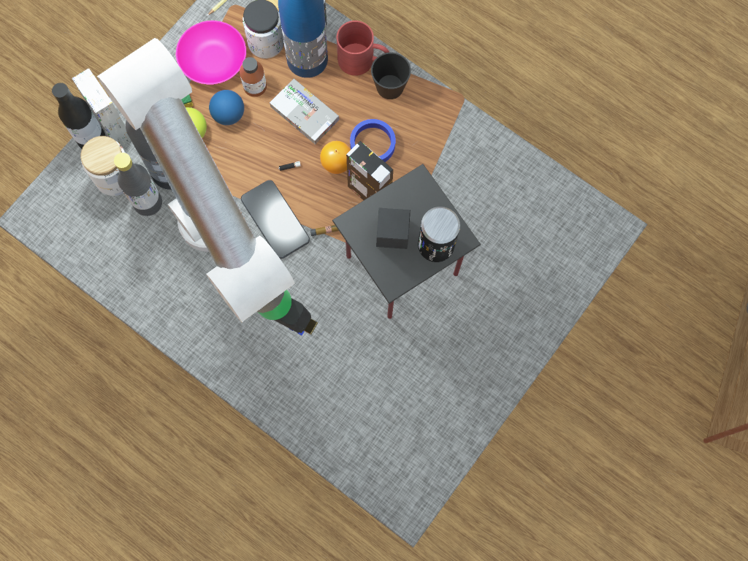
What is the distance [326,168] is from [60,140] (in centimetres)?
105.5

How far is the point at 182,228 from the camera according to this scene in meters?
2.073

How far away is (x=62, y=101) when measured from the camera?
1.952 meters

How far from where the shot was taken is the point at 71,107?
6.489 feet

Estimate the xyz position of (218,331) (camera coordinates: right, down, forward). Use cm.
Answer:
(-30.8, 10.1, 205.4)

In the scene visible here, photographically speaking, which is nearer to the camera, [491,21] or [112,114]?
[112,114]

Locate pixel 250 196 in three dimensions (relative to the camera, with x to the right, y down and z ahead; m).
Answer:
(-0.253, -0.171, 2.119)

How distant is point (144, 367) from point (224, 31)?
923 millimetres

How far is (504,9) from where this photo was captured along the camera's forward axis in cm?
293.7

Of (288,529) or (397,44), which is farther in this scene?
(397,44)

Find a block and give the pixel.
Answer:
(393,228)

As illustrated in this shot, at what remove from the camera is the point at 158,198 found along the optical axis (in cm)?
208.9

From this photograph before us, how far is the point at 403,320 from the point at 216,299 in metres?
0.376

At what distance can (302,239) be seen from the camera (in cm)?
209.5

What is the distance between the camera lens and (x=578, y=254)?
210.2cm

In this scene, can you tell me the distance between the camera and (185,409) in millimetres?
2635

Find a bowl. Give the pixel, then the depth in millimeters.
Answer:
[210, 52], 2207 millimeters

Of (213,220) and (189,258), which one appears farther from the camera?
(189,258)

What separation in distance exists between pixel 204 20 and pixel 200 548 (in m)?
1.260
